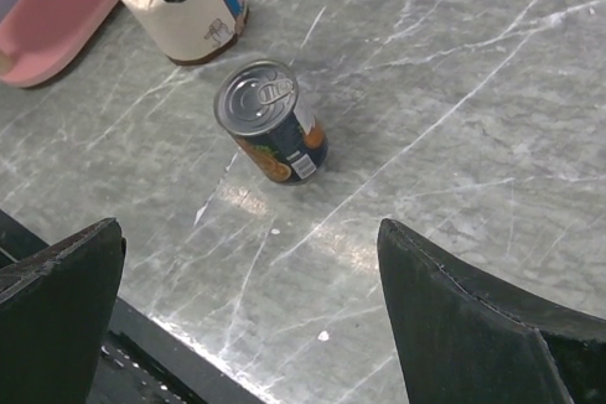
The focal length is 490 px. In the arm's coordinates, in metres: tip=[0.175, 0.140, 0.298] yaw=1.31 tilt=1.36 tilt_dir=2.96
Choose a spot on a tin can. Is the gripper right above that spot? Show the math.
Tin can: at (263, 110)
Where the gripper would land: (394, 345)
Offset right in the picture: about -0.070 m
Offset up in the picture: about 0.173 m
Picture right, in the arm's axes = (cos(yaw), sin(yaw)) = (cos(1.31), sin(1.31)) = (0.258, 0.966)
Picture up, in the arm's axes = (-sin(yaw), cos(yaw)) = (-0.966, 0.258)
Move = offset right * picture right + offset up * picture up = -0.070 * (0.258, 0.966) + 0.173 * (-0.966, 0.258) = (-0.185, -0.023) m
New position = tip + move = (0.175, 0.140) + (-0.185, -0.023) = (-0.010, 0.117) m
Distance to move = sqrt((-0.185)^2 + (-0.023)^2) = 0.186 m
Lined up (within 0.02 m)? 0.186 >= 0.02, so no
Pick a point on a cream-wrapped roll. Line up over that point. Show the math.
Cream-wrapped roll: at (195, 30)
Where the gripper would land: (394, 345)
Offset right in the picture: about -0.173 m
Offset up in the picture: about 0.335 m
Picture right, in the arm's axes = (cos(yaw), sin(yaw)) = (cos(1.31), sin(1.31)) = (0.258, 0.966)
Picture up, in the arm's axes = (-sin(yaw), cos(yaw)) = (-0.966, 0.258)
Move = offset right * picture right + offset up * picture up = -0.173 * (0.258, 0.966) + 0.335 * (-0.966, 0.258) = (-0.368, -0.081) m
New position = tip + move = (0.175, 0.140) + (-0.368, -0.081) = (-0.193, 0.059) m
Distance to move = sqrt((-0.368)^2 + (-0.081)^2) = 0.377 m
Lined up before the move (within 0.02 m)? 0.377 >= 0.02, so no
